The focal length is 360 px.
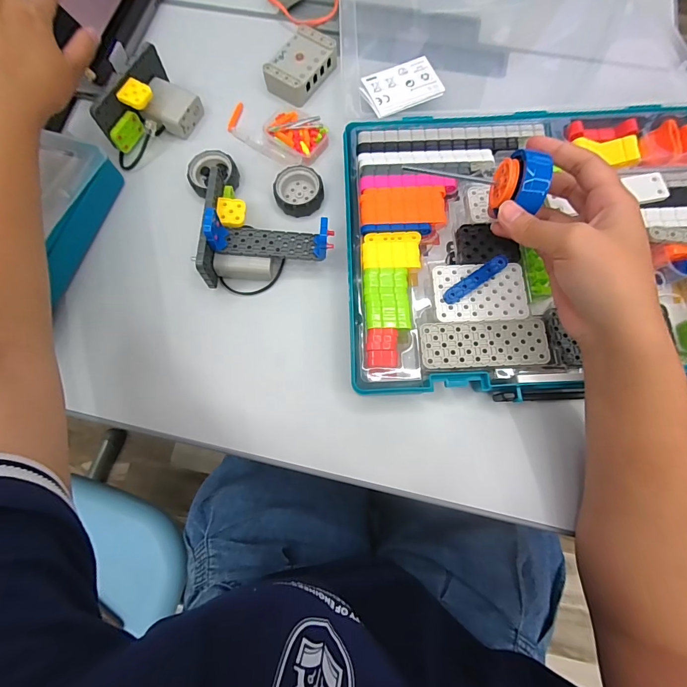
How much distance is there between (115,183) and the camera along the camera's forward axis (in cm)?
36.8

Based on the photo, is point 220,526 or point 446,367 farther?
point 220,526

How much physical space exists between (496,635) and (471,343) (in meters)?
0.330

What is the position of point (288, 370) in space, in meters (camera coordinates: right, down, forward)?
(-0.051, 0.024, 0.335)

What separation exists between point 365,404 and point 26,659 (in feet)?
0.800

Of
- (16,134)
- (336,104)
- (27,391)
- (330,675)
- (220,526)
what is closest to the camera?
(330,675)

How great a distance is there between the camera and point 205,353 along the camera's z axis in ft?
1.097

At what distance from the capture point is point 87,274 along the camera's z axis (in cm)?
35.6

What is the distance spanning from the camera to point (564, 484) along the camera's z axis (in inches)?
11.90

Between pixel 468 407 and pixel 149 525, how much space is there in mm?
507

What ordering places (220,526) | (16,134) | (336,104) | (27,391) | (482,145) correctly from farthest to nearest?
(220,526)
(336,104)
(482,145)
(16,134)
(27,391)

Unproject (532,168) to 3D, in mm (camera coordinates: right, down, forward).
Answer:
(131, -121, 252)

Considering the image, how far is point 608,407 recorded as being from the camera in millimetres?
244

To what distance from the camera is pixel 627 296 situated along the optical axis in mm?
215

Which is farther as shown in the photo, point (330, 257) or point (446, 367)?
point (330, 257)

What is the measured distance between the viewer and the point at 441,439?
12.34 inches

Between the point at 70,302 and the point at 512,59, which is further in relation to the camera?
the point at 512,59

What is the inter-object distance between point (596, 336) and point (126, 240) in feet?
1.381

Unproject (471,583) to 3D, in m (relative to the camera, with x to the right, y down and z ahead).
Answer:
(0.140, 0.263, 0.399)

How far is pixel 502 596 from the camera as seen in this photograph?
1.300 ft

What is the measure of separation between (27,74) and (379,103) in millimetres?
294

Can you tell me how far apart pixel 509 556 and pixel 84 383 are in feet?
1.560

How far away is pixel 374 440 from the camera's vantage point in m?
0.319
